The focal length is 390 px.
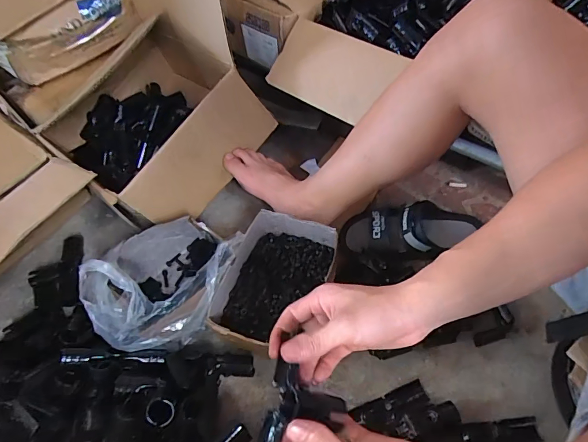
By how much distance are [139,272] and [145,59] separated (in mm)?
499

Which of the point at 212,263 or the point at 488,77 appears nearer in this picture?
the point at 488,77

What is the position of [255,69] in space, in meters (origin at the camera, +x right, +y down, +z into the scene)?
(-0.093, -0.371, 0.968)

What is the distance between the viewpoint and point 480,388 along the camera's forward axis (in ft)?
1.830

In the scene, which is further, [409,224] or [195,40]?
[195,40]

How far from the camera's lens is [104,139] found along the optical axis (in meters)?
0.786

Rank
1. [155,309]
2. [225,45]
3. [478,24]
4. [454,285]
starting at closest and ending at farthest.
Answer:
1. [454,285]
2. [478,24]
3. [155,309]
4. [225,45]

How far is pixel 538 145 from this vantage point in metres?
0.405

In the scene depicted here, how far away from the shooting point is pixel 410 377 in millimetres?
570

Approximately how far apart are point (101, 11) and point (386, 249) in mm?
734

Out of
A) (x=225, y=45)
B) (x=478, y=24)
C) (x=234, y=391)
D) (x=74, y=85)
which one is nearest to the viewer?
(x=478, y=24)

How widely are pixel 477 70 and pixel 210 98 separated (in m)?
0.446

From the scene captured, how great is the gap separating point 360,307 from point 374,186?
0.256m

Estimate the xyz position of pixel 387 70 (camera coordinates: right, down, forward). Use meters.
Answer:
(0.160, -0.256, 0.662)

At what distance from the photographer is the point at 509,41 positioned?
0.391 metres

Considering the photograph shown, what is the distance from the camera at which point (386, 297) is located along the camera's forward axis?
34.3 centimetres

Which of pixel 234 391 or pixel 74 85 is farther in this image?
pixel 74 85

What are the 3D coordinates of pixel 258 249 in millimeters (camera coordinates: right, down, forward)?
(-61, 50, 680)

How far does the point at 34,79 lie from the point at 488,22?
858 millimetres

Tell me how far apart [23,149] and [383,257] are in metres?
0.714

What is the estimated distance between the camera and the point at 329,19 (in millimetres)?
728

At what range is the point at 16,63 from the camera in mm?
792

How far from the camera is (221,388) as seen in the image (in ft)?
1.941
